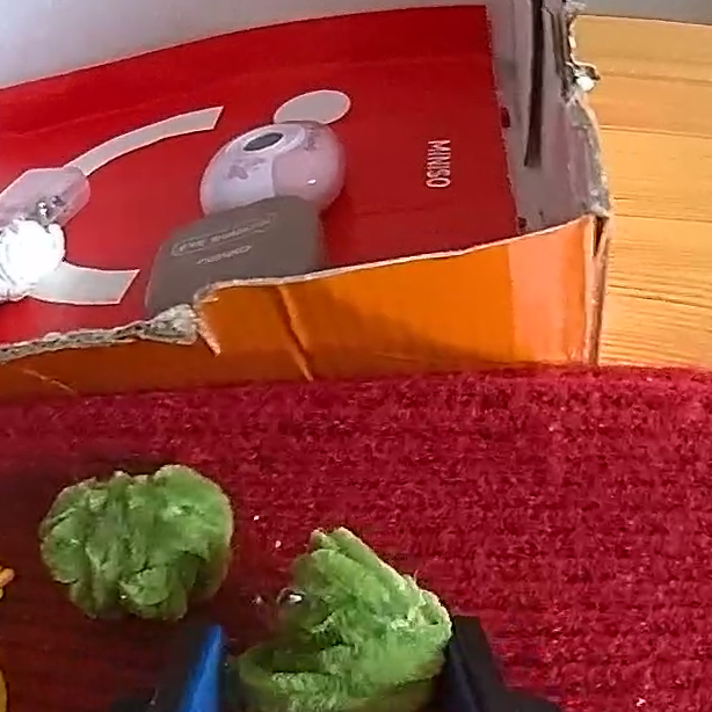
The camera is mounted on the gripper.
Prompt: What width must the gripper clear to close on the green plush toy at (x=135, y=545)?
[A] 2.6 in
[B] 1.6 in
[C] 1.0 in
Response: C

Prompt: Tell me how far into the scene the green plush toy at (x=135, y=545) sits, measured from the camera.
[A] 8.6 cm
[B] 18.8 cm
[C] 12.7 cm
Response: C

